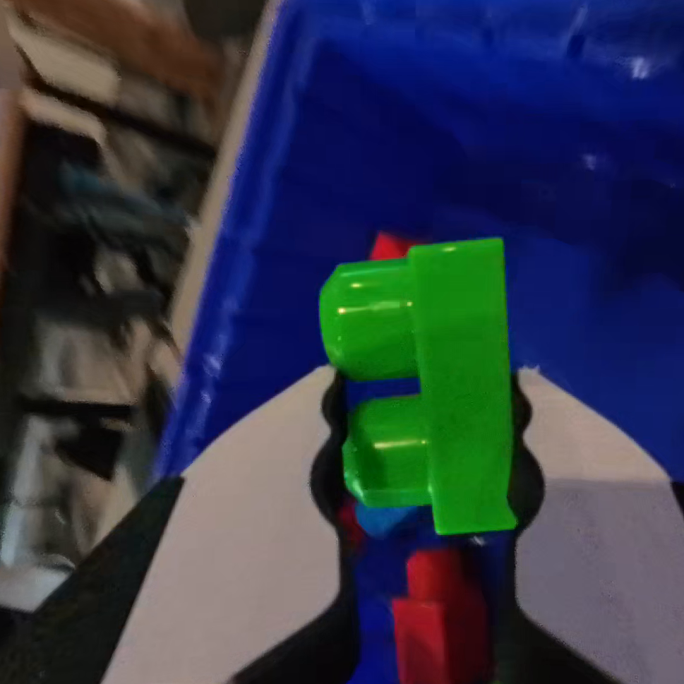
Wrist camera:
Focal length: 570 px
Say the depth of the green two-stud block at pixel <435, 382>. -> 11.8 centimetres
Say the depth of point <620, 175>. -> 22.1 centimetres
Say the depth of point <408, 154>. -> 28.5 centimetres
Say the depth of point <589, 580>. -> 6.8 centimetres
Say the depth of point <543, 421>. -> 10.2 centimetres
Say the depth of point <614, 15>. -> 13.1 centimetres
